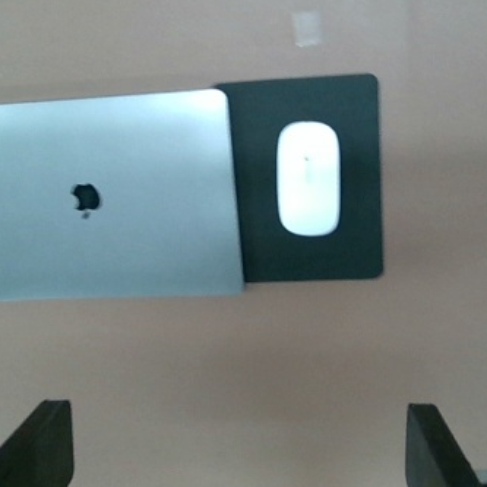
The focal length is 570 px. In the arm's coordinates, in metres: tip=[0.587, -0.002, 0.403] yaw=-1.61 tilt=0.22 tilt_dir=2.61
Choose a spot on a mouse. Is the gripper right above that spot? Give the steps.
Mouse: pixel (309, 145)
Going straight down, the gripper lands at: (309, 148)
Gap right in the image ≈ 0.000 m
Gap up in the image ≈ 0.003 m
Image right, in the arm's axes = (cos(yaw), sin(yaw)) = (cos(-1.61), sin(-1.61)) = (-0.039, -0.999)
Image up, in the arm's axes = (-sin(yaw), cos(yaw)) = (0.999, -0.039)
Move = gap right × image right + gap up × image up = 0.000 × (-0.039, -0.999) + 0.003 × (0.999, -0.039) = (0.003, 0.000) m
Goal = tip + move = (0.587, -0.002) + (0.003, 0.000) = (0.590, -0.002) m
Length of the move = √(0.003² + 0.000²) = 0.003 m
Lined up (within 0.02 m)? 0.003 < 0.02, so yes
